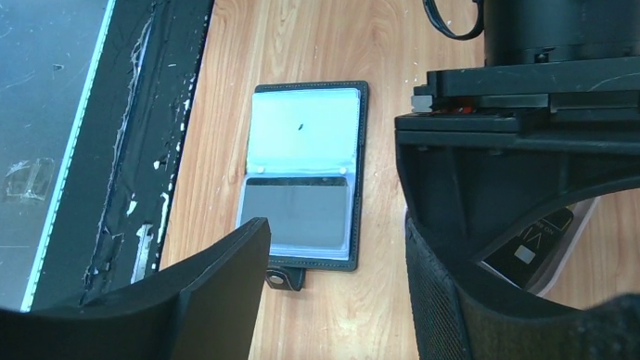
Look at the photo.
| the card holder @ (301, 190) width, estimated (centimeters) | 9.9 |
